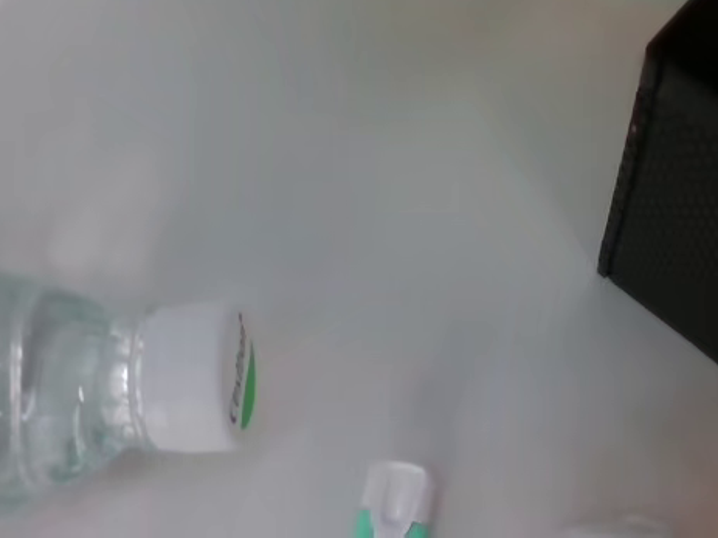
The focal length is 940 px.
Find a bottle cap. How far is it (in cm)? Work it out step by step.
Location: (197, 332)
Edges: (196, 304), (196, 451)
Apparent span = 451 − 304 = 147 px
Actual span ≈ 3.6 cm
Distance from the camera = focal length × actual span ÷ apparent span = 940 × 3.6 ÷ 147 = 23.0 cm
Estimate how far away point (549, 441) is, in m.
0.218
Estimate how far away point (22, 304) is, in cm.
24.8
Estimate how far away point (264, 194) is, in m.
0.253
